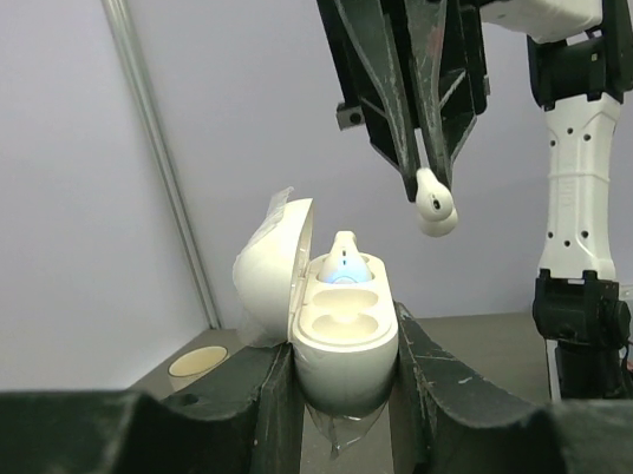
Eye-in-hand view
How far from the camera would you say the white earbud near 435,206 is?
160 mm
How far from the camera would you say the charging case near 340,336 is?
97 mm
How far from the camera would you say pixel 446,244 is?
844 mm
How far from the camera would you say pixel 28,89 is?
797 mm
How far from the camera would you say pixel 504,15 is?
380 mm
